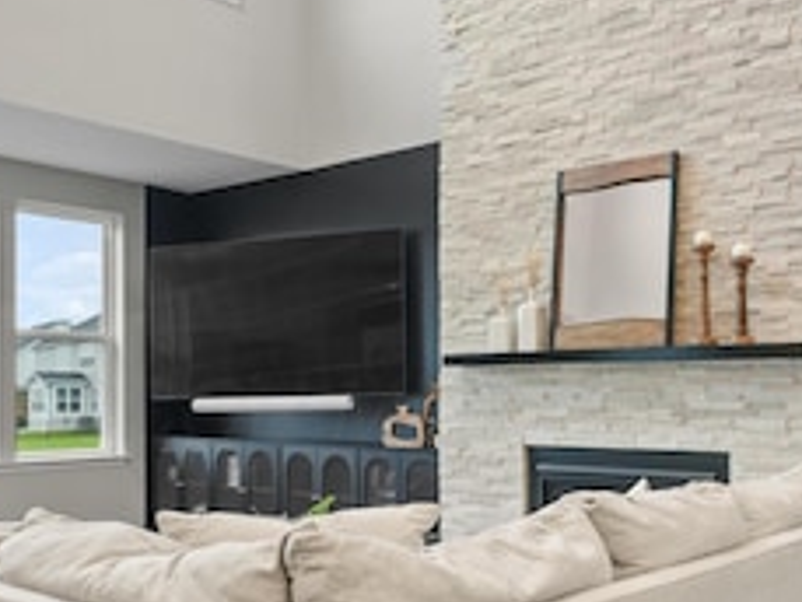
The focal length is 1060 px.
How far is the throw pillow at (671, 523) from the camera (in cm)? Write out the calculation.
Endpoints: (571, 495), (748, 537)
Actual size ≈ 38.2 cm
Size in the image = √((748 − 571)² + (537 − 495)²) = 182 px
Distance from the camera = focal length × actual size ÷ size in the image = 1060 × 38.2 ÷ 182 = 222.5 cm
